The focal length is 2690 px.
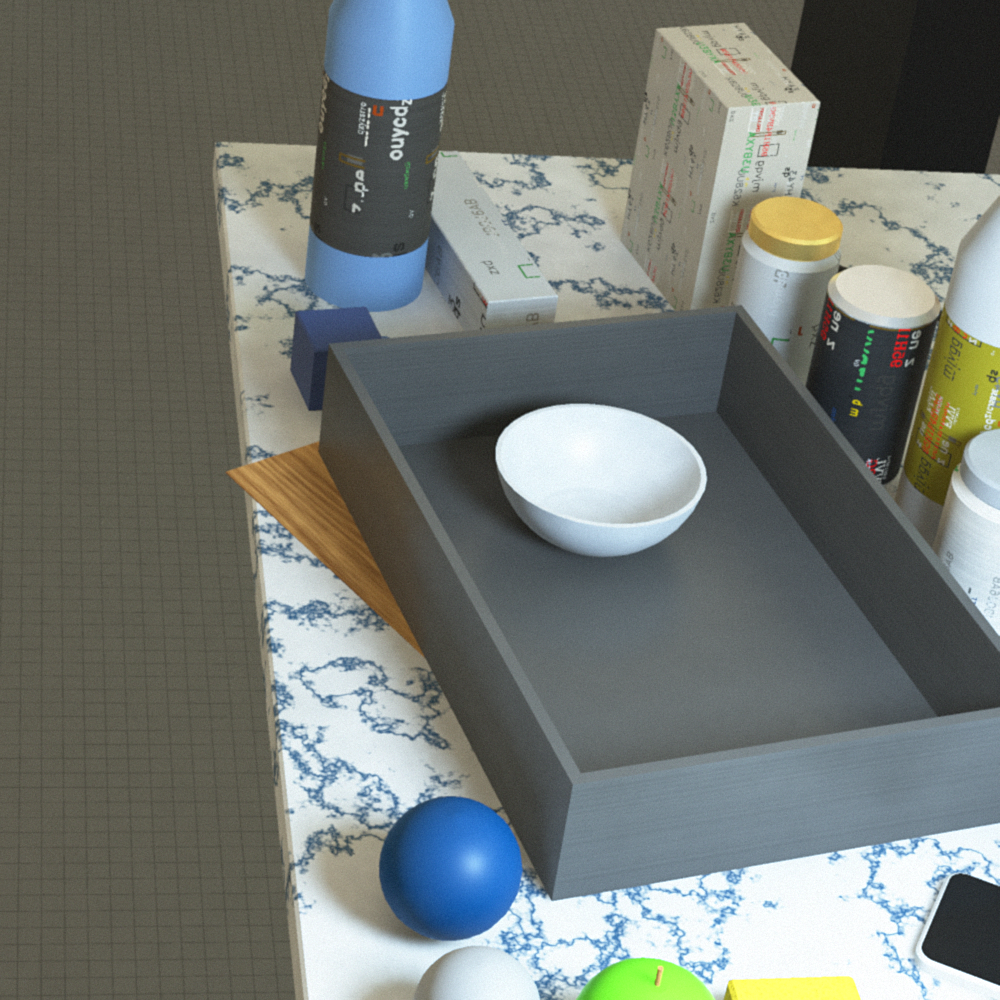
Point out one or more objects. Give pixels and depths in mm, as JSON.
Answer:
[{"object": "bowl", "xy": [598, 477], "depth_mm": 1563}, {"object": "box", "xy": [711, 156], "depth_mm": 1674}]

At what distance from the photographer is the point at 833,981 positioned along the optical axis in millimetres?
1235

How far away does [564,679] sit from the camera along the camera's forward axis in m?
1.423

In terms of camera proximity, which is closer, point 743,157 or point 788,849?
point 788,849

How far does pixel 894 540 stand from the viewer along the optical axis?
57.46 inches

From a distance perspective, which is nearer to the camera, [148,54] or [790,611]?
[790,611]

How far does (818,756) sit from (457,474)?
1.149 ft

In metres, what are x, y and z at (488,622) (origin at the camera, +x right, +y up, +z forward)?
(-0.006, -0.061, 1.338)

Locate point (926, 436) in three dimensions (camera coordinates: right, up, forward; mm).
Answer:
(241, 36, 1525)

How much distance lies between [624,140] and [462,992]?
7.959ft

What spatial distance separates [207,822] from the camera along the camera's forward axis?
2355 mm

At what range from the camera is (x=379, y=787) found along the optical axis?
4.404 ft

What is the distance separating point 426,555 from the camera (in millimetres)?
1408

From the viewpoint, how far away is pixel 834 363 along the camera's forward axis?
1.561m

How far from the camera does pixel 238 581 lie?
2638mm

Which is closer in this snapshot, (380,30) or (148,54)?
(380,30)

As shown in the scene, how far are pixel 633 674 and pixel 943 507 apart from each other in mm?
225

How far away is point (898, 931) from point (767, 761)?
4.25 inches
